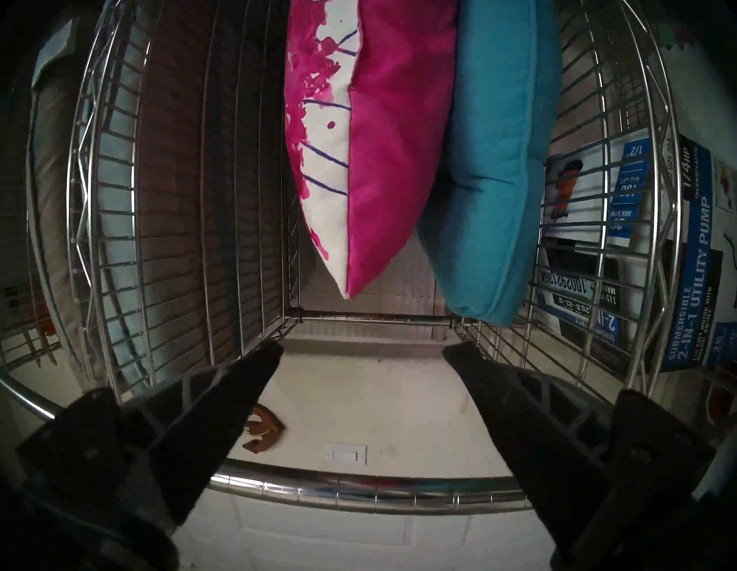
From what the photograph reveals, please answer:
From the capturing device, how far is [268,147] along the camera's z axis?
0.458 metres

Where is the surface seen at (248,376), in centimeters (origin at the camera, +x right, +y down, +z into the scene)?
(-4.0, 3.1, 9.2)

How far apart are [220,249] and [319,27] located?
0.261 metres

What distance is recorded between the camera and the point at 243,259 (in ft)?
1.299

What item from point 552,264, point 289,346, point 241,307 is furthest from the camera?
point 289,346

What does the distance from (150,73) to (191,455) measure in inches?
11.54

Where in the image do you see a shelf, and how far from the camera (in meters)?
[370,494], 0.172 meters

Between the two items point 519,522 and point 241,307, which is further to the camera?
point 519,522

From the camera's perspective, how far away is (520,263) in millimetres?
244

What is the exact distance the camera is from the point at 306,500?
0.172 metres

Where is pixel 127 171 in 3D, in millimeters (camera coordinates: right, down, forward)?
(-191, -90, 191)

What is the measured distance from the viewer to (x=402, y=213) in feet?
0.713

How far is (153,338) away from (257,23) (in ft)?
1.540

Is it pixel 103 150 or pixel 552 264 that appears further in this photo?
pixel 552 264

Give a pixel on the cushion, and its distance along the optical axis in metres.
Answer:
[359,159], 0.192 metres

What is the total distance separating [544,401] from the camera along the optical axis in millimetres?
69

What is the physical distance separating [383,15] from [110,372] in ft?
1.024

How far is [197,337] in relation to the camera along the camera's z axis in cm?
29.7

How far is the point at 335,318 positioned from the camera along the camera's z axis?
0.585 meters
